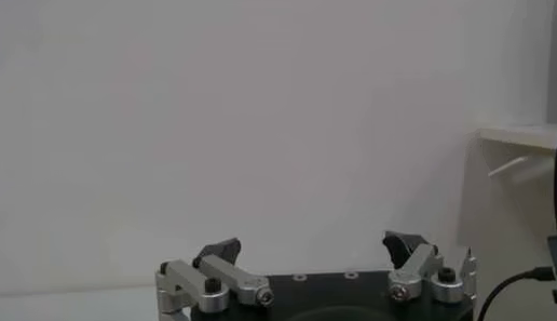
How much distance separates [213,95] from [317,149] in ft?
0.53

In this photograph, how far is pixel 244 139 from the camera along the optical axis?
1.637ft

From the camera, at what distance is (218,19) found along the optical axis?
478 millimetres

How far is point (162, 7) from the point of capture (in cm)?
48.1

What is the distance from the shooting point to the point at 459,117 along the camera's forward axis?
0.48 metres

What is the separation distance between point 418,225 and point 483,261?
0.360ft

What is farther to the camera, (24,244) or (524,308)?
(24,244)

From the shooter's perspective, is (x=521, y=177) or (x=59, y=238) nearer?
(x=521, y=177)

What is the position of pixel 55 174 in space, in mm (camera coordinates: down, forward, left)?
(20, 527, 323)

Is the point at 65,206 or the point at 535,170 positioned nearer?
the point at 535,170

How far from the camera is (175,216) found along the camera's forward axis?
0.53 m

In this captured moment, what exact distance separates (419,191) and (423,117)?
0.10m

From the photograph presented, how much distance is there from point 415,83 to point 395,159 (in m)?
0.11

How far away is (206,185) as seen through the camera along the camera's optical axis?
0.51 meters

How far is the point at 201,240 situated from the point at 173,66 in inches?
9.85

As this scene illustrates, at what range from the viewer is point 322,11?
46.8cm

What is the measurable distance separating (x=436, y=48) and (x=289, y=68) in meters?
0.20

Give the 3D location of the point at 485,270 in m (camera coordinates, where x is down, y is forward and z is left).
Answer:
(0.160, 0.502, -0.301)

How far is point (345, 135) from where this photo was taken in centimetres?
48.9

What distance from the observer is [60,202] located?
1.750 feet

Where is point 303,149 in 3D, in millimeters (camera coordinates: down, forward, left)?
(-15, 496, -36)
